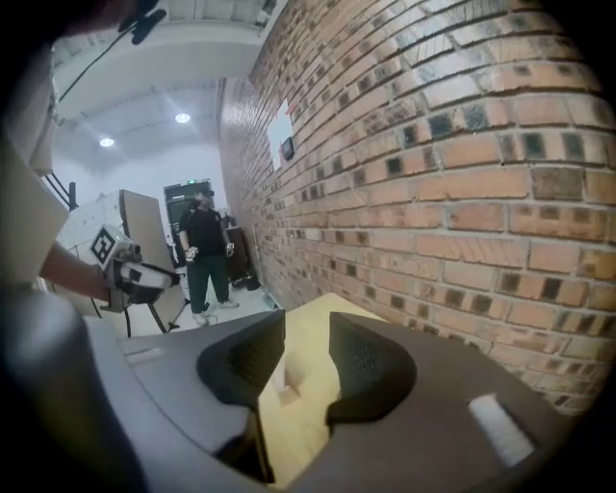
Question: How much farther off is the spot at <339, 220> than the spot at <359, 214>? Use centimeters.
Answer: 7.8 cm

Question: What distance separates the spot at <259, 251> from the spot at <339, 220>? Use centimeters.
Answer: 142.9 cm

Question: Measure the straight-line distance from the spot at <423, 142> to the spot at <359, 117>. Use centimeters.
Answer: 19.0 cm

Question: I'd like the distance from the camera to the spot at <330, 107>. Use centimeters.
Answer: 37.3 cm

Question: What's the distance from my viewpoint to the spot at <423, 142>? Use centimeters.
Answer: 21.8 cm

